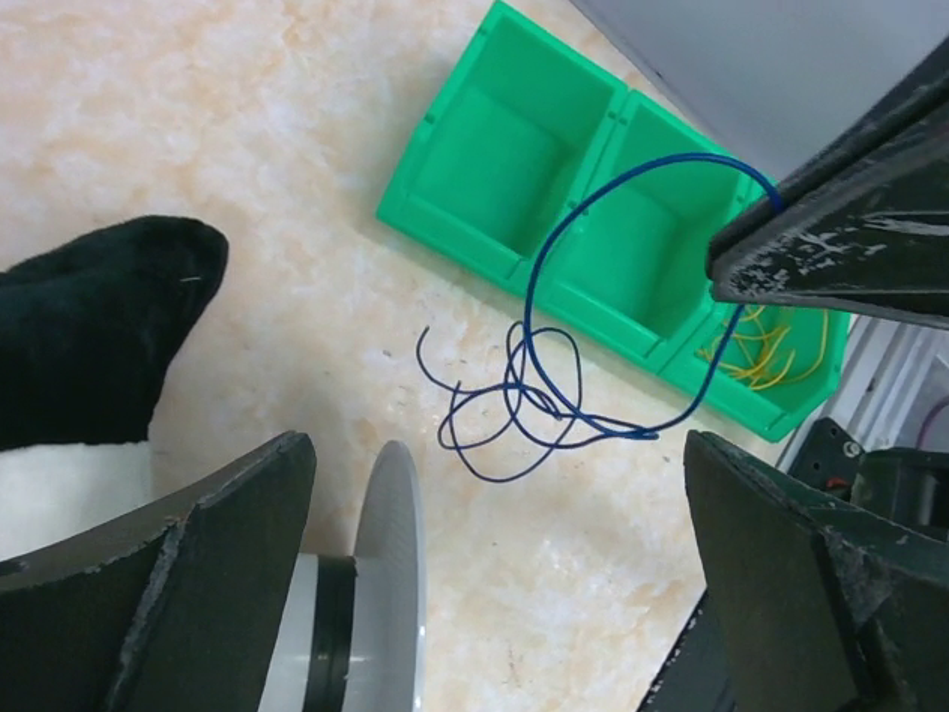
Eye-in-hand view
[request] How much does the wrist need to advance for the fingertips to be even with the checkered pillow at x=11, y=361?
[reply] 78 mm.
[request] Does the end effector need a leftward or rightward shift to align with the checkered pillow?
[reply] Left.
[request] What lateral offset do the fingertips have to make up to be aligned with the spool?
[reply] 64 mm left.
